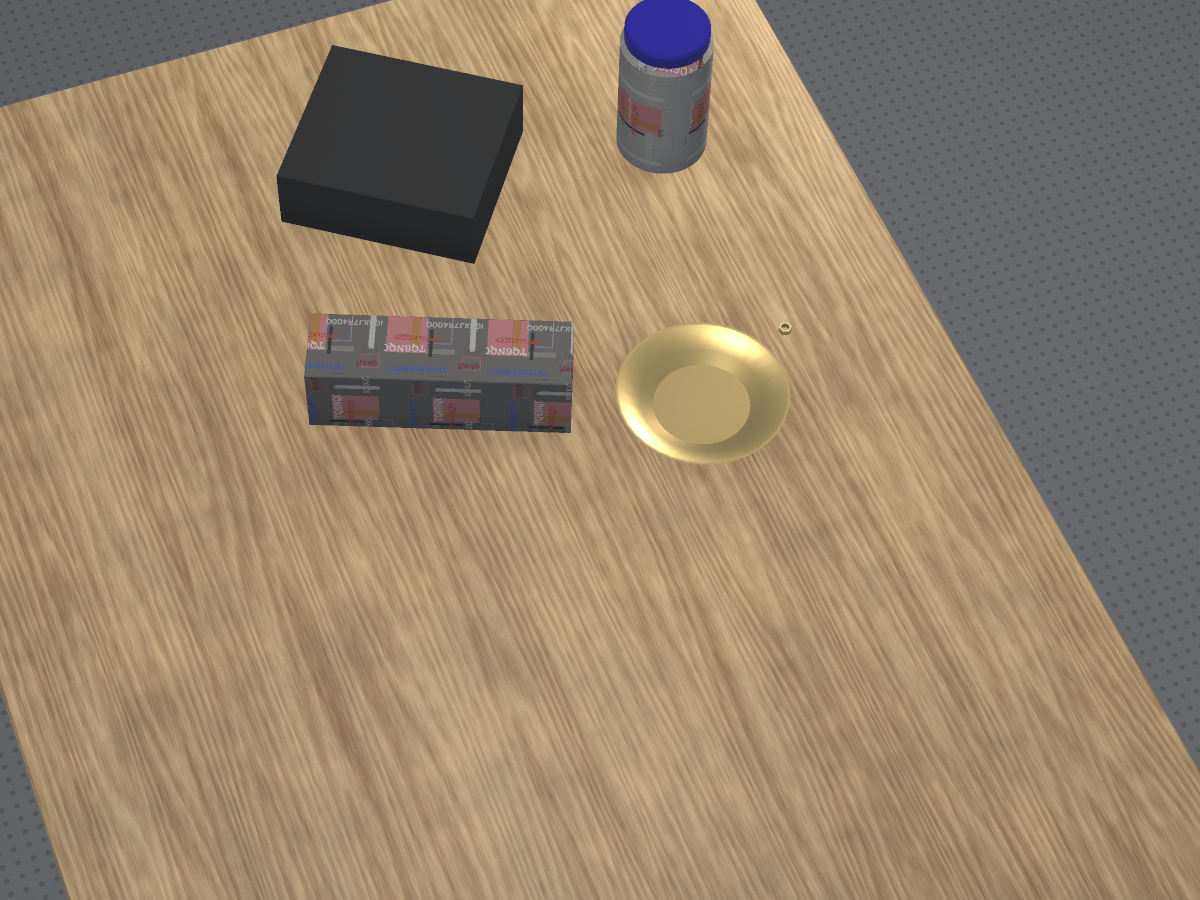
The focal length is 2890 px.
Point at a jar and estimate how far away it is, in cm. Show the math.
Location: (664, 85)
Endpoints: (618, 84), (710, 88)
Size in pixels = sqrt((710 - 618)^2 + (88 - 84)^2) = 92 px
Actual size: about 7.8 cm
Distance = focal length * actual size / size in pixels = 2890 * 7.8 / 92 = 245.0 cm
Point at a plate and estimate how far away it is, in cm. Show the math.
Location: (702, 393)
Endpoints: (615, 393), (789, 393)
Size in pixels = 789 - 615 = 174 px
Actual size: about 14.2 cm
Distance = focal length * actual size / size in pixels = 2890 * 14.2 / 174 = 235.9 cm
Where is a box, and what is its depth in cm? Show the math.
Location: (439, 373)
Endpoints: (305, 368), (572, 377)
Size in pixels = sqrt((572 - 305)^2 + (377 - 368)^2) = 267 px
Actual size: about 21.3 cm
Distance = focal length * actual size / size in pixels = 2890 * 21.3 / 267 = 230.6 cm
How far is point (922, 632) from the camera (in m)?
2.250
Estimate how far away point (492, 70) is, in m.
2.573
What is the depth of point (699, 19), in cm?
240.9
